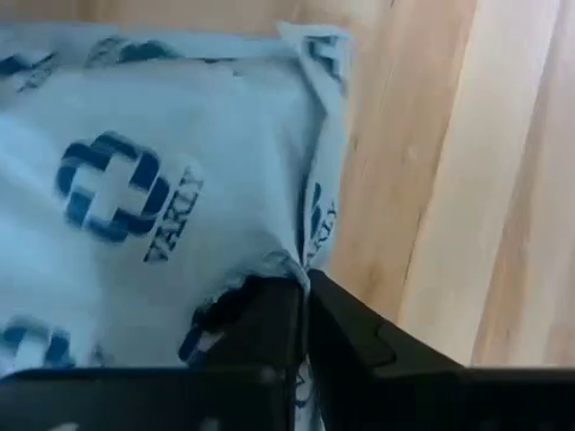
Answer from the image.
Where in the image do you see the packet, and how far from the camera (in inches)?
119,180, 4.5 in
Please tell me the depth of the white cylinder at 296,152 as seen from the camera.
This photo doesn't show any white cylinder.
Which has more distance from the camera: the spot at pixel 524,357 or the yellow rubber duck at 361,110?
This image doesn't seem to have a yellow rubber duck in it.
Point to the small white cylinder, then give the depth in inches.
I don't see a small white cylinder.
